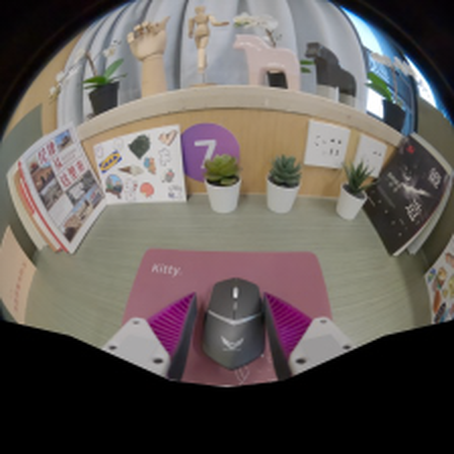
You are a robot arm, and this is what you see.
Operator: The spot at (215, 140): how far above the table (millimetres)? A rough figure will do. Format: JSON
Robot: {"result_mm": 114}
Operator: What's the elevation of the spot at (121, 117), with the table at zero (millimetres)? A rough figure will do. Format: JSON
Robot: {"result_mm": 189}
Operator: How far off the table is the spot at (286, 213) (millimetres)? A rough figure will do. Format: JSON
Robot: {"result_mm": 0}
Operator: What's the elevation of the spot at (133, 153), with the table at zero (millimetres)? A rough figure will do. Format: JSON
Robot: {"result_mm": 109}
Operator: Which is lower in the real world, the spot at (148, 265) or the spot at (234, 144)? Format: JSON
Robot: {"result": "spot at (148, 265)"}
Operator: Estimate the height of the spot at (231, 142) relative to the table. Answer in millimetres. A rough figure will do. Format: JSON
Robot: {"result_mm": 110}
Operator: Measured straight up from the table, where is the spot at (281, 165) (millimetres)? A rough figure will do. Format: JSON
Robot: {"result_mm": 86}
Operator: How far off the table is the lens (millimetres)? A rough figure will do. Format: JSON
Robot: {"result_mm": 207}
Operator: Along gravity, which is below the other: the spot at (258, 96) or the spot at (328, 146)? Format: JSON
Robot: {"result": "spot at (328, 146)"}
